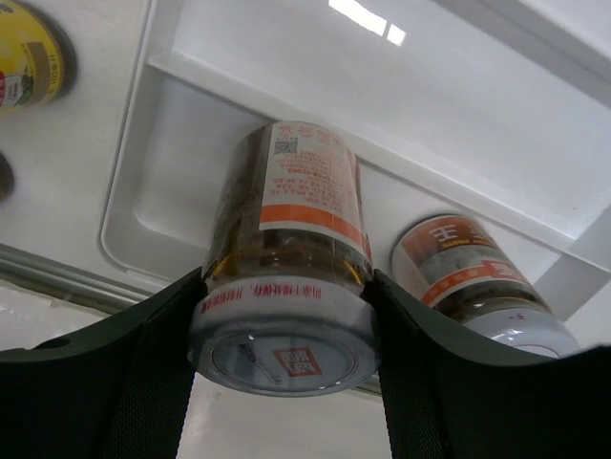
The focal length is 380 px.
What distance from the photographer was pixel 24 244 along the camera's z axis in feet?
0.768

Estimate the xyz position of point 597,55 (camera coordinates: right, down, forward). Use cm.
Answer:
(14.0, -8.6, 17.8)

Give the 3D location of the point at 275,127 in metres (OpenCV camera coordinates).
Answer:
(-0.014, -0.049, 0.170)

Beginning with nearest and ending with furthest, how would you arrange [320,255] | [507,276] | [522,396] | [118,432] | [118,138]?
[522,396] < [118,432] < [320,255] < [507,276] < [118,138]

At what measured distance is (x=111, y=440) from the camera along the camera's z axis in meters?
0.076

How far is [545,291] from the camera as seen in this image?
0.255 meters

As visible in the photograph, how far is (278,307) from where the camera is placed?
0.314 feet

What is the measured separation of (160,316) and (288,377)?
0.044 m

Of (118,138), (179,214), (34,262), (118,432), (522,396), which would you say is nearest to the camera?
(522,396)

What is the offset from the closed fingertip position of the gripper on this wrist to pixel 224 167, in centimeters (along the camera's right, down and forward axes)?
(-3.8, -5.4, 5.6)

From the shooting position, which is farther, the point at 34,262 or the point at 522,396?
the point at 34,262

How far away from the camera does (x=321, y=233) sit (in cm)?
11.6

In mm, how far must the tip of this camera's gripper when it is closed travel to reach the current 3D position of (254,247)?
41

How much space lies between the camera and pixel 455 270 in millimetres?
172

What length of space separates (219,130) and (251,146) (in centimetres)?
3.9

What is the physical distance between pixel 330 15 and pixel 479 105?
87 millimetres

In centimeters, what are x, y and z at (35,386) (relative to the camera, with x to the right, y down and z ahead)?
(-4.0, 2.2, 5.4)

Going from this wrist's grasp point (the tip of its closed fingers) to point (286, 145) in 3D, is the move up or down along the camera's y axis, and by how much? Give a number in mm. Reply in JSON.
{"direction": "up", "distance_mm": 53}

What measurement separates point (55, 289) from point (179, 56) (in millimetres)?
184

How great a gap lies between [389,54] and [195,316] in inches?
5.81

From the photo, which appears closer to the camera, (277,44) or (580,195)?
(277,44)

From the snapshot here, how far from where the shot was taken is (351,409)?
0.316 meters

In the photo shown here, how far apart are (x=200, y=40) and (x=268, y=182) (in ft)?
0.287

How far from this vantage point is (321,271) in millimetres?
106

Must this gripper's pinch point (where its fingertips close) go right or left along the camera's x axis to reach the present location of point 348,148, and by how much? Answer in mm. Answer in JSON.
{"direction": "right", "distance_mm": 27}

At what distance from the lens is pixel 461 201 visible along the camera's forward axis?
215 millimetres

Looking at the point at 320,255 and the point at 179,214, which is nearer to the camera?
the point at 320,255
